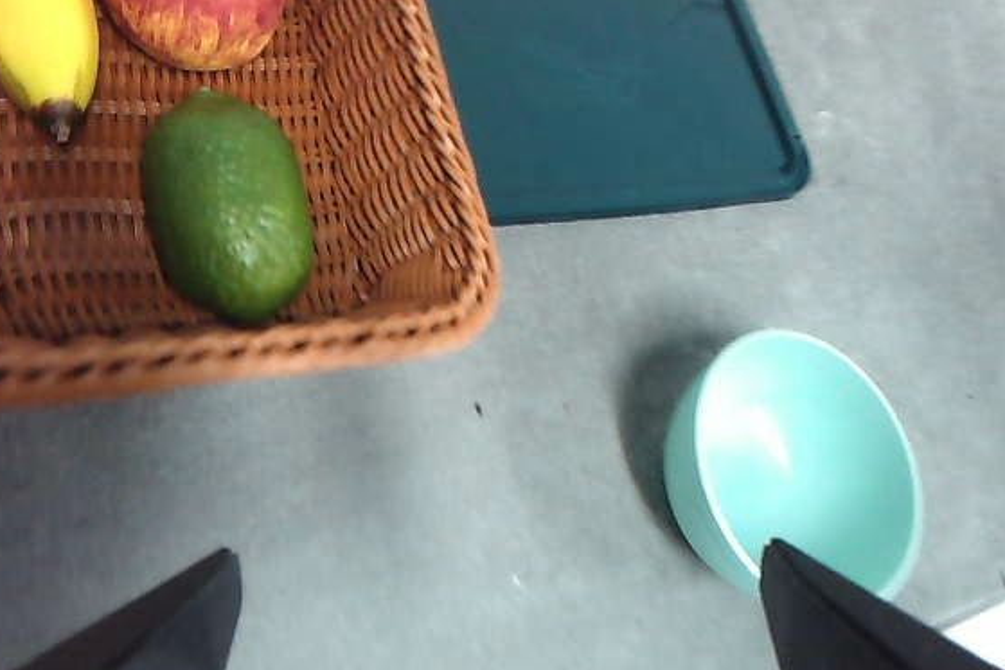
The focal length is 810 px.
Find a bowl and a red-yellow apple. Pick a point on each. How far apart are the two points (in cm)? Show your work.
Bowl: pixel (788, 446), depth ≈ 41.3 cm
Red-yellow apple: pixel (196, 2), depth ≈ 28.7 cm
Gap in the image plane ≈ 30.1 cm
Depth gap = 41.3 - 28.7 = 12.6 cm
Total distance = sqrt(gap in the image plane^2 + depth gap^2) = sqrt(30.1^2 + 12.6^2) = 32.6 cm
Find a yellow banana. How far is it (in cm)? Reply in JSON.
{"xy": [33, 0], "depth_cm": 26.9}
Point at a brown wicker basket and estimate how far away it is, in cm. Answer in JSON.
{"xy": [49, 302], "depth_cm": 28.3}
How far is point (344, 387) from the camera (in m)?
0.328
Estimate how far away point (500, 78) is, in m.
0.415
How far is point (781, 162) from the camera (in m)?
0.487
